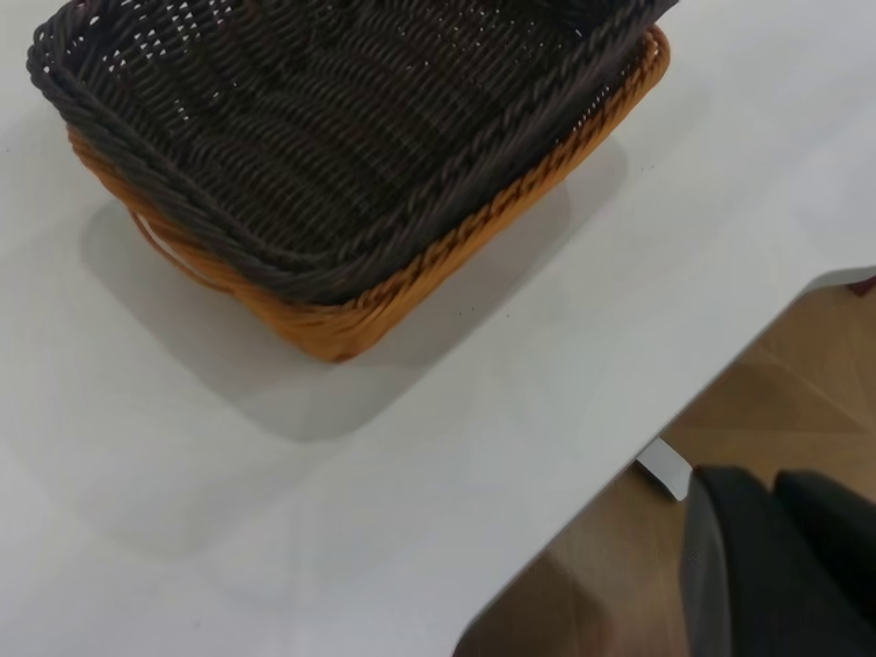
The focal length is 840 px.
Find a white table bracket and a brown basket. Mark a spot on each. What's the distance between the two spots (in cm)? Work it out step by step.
White table bracket: pixel (667, 468), depth: about 137.5 cm
Brown basket: pixel (370, 308), depth: about 38.0 cm
Gap in the image plane: about 45.5 cm
Depth gap = 137.5 - 38.0 = 99.5 cm
Total distance = sqrt(gap in the image plane^2 + depth gap^2) = sqrt(45.5^2 + 99.5^2) = 109.4 cm
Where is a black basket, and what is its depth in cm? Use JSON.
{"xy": [330, 125], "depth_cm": 51.0}
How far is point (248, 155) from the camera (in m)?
0.498
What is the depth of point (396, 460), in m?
0.420
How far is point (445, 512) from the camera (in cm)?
40.8
